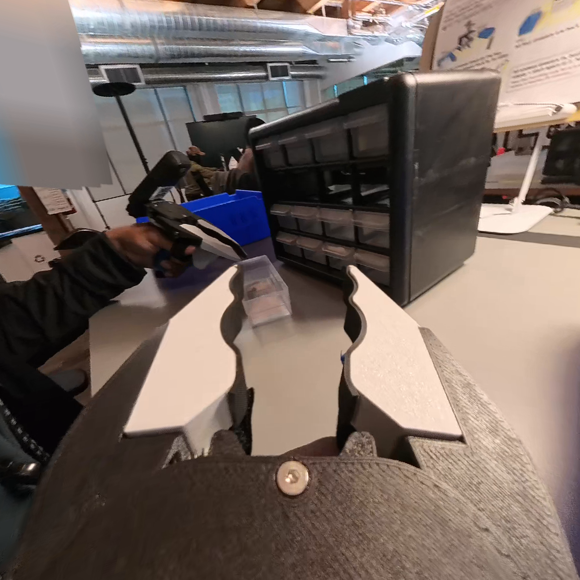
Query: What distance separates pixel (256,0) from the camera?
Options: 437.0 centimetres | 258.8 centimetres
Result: 437.0 centimetres
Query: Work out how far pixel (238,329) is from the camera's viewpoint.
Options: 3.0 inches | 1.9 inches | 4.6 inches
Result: 4.6 inches
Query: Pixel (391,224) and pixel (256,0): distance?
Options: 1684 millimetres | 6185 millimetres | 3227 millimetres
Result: 6185 millimetres
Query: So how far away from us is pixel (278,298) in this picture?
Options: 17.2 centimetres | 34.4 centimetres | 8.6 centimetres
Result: 34.4 centimetres
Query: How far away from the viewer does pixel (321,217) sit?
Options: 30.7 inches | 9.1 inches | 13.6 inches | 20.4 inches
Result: 13.6 inches
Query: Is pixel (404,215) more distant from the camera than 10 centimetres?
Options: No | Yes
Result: Yes
